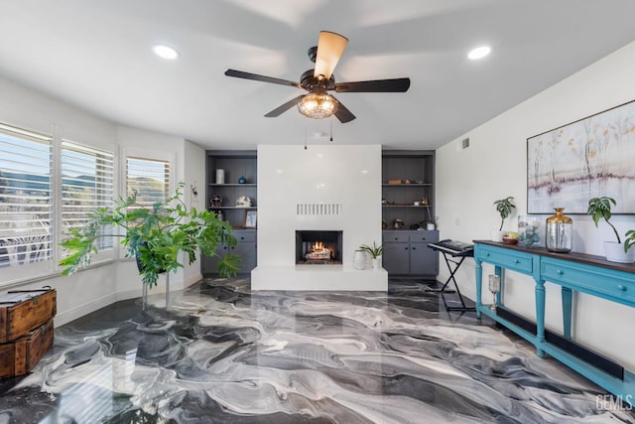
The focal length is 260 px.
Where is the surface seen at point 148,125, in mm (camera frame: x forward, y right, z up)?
(3541, -2349, 1198)

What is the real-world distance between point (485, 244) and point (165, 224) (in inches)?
163

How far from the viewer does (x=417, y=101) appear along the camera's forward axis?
8.91ft

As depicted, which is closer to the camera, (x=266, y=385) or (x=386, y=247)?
(x=266, y=385)

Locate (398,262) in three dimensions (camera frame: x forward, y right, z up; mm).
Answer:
(4766, 1511, -945)

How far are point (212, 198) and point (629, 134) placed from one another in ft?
17.6

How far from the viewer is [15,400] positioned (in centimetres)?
171

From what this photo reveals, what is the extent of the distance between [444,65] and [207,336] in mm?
3271

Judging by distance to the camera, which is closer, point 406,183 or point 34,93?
point 34,93

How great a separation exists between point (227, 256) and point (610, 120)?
3.95 metres

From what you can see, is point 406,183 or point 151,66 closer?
point 151,66

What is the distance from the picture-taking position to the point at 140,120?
3348 millimetres

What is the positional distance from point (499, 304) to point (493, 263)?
0.60 meters

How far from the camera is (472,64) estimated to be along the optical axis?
6.60 ft

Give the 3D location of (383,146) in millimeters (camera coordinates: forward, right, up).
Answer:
(4652, 1203, 1194)

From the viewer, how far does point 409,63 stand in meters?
2.00

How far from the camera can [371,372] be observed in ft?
6.61

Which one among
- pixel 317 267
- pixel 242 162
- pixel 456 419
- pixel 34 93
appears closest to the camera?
pixel 456 419

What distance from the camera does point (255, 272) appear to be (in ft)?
13.6

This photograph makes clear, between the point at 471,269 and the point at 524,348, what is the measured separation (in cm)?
150

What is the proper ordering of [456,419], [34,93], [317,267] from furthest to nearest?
[317,267] → [34,93] → [456,419]

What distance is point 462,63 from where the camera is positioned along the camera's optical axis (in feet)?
6.55

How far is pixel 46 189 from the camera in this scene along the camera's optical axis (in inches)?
106
